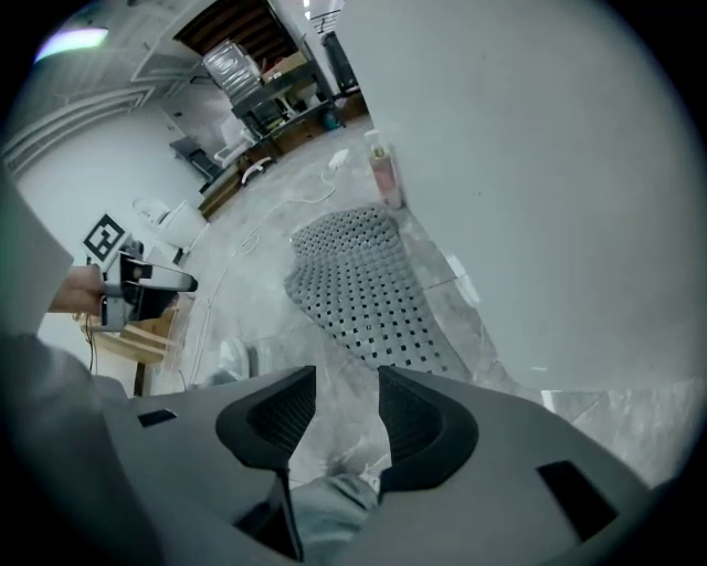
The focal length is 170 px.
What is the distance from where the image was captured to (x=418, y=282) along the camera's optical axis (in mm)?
384

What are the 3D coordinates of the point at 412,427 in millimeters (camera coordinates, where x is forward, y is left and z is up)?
(70, -34, -76)

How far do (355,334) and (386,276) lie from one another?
0.16 meters

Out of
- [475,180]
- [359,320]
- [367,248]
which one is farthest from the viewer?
[367,248]

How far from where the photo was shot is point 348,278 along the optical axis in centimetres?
46.1

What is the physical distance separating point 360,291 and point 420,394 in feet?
1.18

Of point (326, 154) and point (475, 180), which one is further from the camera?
point (326, 154)

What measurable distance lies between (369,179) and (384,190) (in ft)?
0.88

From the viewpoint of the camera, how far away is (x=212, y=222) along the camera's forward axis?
161.5 cm

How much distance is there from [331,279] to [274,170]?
1.78m

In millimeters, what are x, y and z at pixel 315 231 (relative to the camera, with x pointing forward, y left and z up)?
(617, 131, 201)

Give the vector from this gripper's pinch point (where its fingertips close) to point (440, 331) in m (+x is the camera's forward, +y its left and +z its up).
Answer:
(0.209, -0.195, -0.044)

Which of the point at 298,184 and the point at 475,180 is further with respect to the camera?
the point at 298,184

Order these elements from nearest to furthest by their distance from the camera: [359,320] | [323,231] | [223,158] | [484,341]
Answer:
[484,341] < [359,320] < [323,231] < [223,158]

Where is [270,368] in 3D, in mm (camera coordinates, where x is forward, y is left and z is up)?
(420, 225, -240)

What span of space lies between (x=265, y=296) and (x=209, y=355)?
38.8 cm

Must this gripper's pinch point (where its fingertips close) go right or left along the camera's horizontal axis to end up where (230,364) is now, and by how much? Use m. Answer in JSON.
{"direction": "left", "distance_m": 0.341}

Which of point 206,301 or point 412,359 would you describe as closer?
point 412,359

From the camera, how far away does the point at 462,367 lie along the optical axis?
26.7cm

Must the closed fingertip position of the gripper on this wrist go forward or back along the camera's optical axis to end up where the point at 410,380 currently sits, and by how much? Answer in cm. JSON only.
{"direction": "back", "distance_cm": 2.3}

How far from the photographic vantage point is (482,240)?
0.24m

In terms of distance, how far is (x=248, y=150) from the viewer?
5.270ft

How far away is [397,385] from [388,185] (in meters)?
0.54

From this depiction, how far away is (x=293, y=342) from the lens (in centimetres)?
43.4

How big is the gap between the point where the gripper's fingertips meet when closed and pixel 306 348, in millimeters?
341

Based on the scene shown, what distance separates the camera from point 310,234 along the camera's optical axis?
24.34 inches

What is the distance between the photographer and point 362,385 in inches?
12.62
